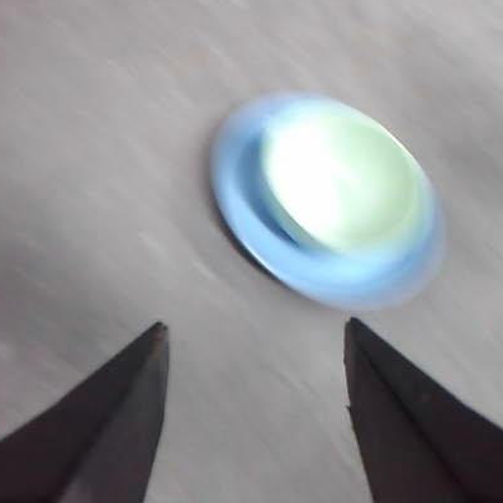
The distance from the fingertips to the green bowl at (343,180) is 41 cm.
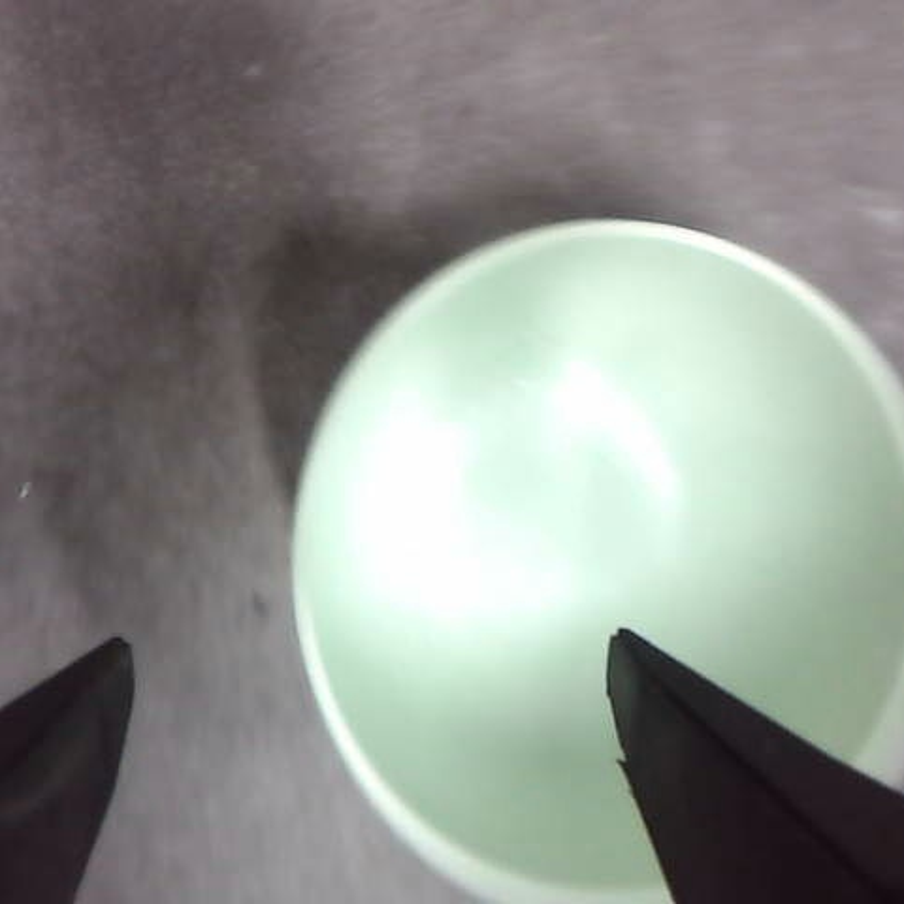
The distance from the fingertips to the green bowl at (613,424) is 12 cm.
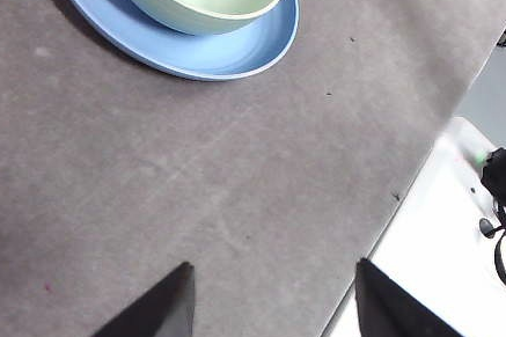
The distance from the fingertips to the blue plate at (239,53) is 32 cm.
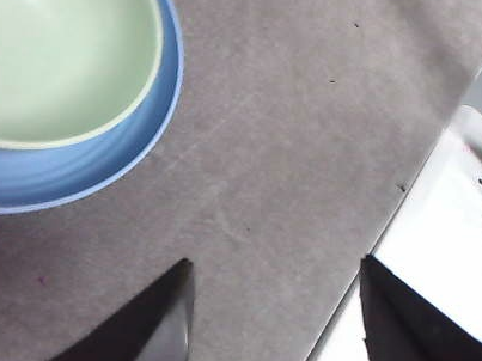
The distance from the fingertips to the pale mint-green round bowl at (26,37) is 23 cm.
